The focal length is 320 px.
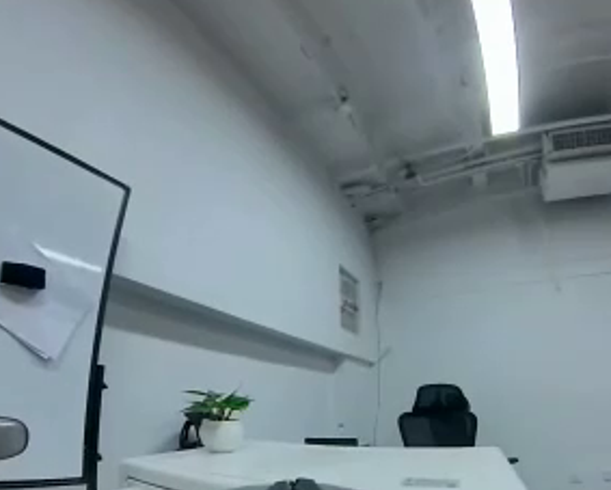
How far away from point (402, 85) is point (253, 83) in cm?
108.5

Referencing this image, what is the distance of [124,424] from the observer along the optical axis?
0.979 metres

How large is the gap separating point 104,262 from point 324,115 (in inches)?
79.72

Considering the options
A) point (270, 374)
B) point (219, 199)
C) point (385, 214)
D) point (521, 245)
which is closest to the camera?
point (219, 199)

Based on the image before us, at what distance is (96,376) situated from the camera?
0.727 m

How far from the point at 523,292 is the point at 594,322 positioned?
67.6cm

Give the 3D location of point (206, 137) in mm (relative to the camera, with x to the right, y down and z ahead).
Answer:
(-495, -559, 1631)

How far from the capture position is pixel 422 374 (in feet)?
9.077

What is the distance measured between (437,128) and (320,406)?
2.484 m

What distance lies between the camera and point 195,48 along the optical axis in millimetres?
1724

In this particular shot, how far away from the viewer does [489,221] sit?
3.038m

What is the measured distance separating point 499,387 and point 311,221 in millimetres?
2118

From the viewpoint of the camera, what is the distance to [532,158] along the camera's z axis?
8.458 feet

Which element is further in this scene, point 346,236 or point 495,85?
point 346,236

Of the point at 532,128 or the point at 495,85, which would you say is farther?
the point at 532,128

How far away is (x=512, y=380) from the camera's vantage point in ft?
7.659

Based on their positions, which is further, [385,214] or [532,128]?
[385,214]

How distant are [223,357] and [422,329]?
6.936 feet

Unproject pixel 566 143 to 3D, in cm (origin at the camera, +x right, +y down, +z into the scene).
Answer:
(204.6, -90.3, 223.0)

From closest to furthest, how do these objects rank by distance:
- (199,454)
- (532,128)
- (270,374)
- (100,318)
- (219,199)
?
(199,454) → (100,318) → (219,199) → (270,374) → (532,128)

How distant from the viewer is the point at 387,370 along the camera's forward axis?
2951 millimetres

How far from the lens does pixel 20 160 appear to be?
2.294 ft

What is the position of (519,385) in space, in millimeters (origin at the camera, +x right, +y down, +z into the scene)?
(1839, 1106, 2290)
